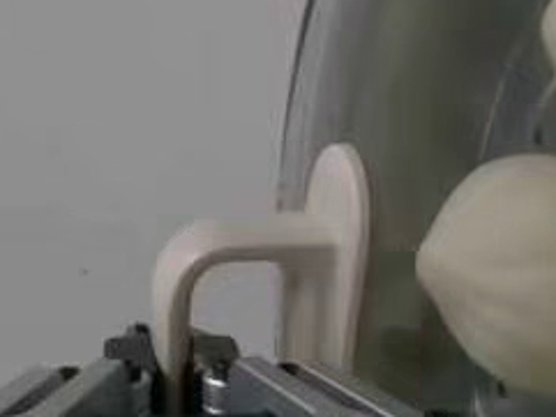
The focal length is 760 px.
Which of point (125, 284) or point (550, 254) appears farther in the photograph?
point (125, 284)

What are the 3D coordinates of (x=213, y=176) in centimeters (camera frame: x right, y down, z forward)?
(-4.4, -2.1, 50.4)

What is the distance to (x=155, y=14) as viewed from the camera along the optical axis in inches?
18.50

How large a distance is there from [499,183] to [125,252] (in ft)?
0.995

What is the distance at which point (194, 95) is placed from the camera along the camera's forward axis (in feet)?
1.601

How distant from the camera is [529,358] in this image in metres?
0.248

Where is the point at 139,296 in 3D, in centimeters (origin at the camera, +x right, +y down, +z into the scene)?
(-9.5, 6.0, 51.4)

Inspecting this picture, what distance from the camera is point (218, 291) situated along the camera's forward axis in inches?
20.73

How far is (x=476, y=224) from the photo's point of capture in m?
0.256

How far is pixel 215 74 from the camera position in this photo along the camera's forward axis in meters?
0.488

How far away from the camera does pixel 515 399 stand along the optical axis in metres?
0.317

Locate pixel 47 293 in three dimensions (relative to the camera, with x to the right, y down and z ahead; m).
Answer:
(-0.157, 0.058, 0.501)

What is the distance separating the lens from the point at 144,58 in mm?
476

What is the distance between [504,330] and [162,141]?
293mm

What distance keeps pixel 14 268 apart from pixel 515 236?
35.0 cm

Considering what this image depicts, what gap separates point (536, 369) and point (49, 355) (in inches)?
13.98

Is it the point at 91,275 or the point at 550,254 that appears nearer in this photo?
the point at 550,254

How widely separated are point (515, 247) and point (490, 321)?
2.5 cm

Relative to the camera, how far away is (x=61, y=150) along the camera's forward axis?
1.571ft

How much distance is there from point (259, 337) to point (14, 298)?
171 millimetres
